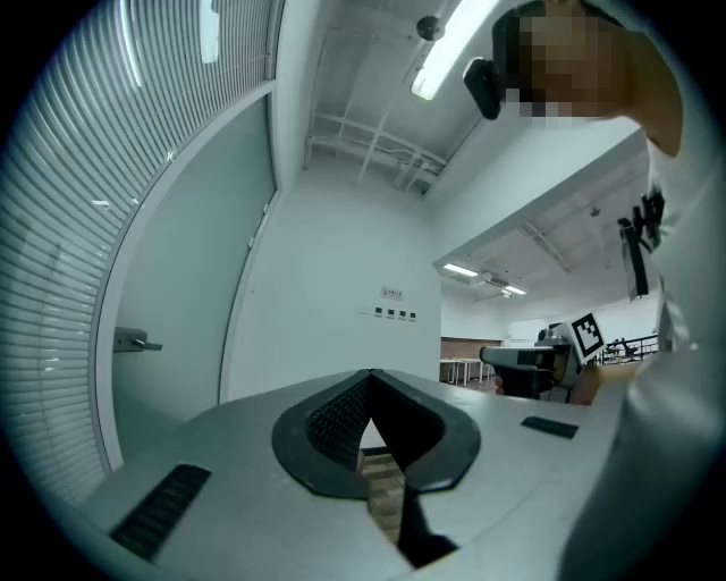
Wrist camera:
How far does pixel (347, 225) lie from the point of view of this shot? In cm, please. Around 182.7 cm
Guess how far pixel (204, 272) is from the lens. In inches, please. Around 27.8 in
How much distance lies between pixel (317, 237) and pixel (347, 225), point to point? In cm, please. Around 38.2 cm
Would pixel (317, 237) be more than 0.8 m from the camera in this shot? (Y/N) Y
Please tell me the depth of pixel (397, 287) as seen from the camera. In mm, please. Around 1804 mm
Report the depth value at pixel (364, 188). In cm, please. Around 206.3 cm
